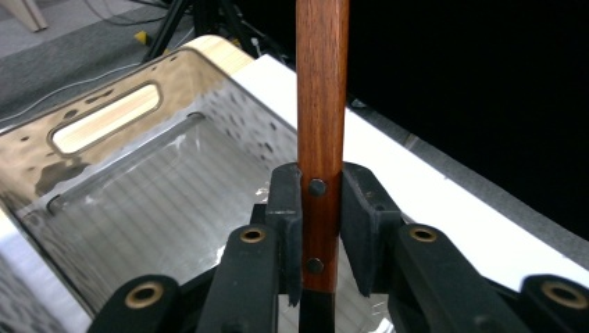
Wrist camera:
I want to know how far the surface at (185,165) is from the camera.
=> 266 mm
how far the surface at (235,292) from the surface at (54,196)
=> 252 mm
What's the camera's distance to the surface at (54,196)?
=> 232 mm
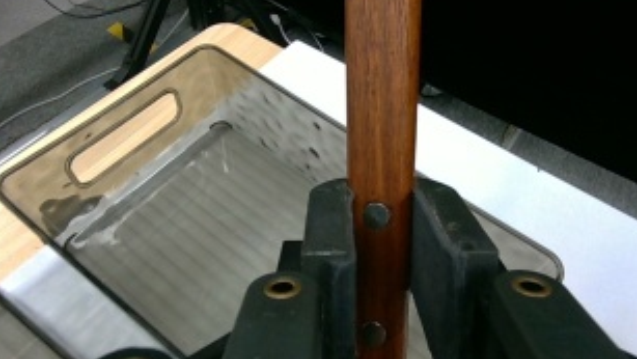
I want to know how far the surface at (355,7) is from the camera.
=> 81 mm
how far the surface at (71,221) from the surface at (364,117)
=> 277 mm
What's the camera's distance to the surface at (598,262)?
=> 311 mm
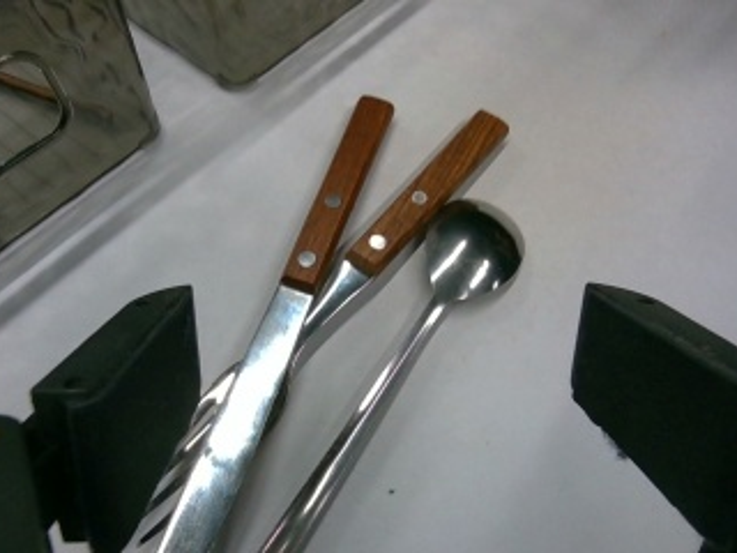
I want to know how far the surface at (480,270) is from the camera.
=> 185 mm
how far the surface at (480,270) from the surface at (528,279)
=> 23 mm
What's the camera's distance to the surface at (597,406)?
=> 94 mm
